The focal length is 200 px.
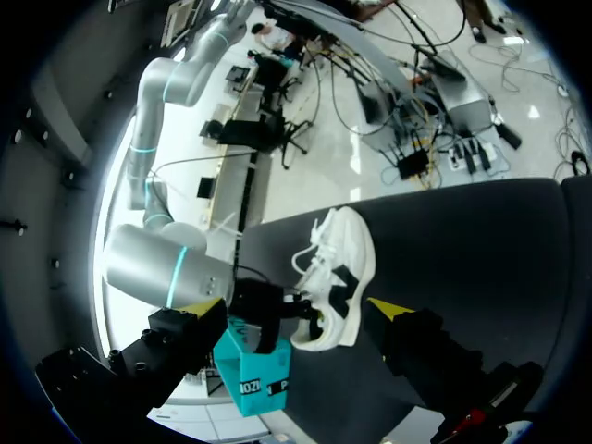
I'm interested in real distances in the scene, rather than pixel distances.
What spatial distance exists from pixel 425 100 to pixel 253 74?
3596mm

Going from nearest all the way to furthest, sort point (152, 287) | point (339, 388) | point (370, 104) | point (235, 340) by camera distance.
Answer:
point (152, 287), point (339, 388), point (235, 340), point (370, 104)

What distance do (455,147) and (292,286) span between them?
96.5 centimetres

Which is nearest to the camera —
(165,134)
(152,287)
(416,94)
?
(152,287)

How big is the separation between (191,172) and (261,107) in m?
1.70

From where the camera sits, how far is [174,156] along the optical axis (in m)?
2.65

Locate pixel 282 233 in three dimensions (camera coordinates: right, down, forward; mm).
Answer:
(-47, 22, 660)

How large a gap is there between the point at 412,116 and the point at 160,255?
128.9 cm

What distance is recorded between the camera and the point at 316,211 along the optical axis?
1.722 ft

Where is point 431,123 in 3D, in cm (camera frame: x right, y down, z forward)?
(71.2, -54.6, 74.1)

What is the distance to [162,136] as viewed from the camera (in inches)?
98.90

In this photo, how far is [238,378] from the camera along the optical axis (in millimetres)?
596

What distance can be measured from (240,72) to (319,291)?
15.312 feet

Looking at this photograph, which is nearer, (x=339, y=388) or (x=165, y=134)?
(x=339, y=388)

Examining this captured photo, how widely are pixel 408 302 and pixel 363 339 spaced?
12.3 centimetres

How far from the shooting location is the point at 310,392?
1.290ft

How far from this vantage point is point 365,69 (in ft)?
4.43

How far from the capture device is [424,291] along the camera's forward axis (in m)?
0.25

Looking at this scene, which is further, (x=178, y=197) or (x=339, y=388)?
(x=178, y=197)

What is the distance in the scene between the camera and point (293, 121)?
2.51 meters

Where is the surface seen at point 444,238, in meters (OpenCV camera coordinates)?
(0.227, 0.017, 0.238)

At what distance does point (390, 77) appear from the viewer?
23.74 inches

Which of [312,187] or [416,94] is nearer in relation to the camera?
[416,94]
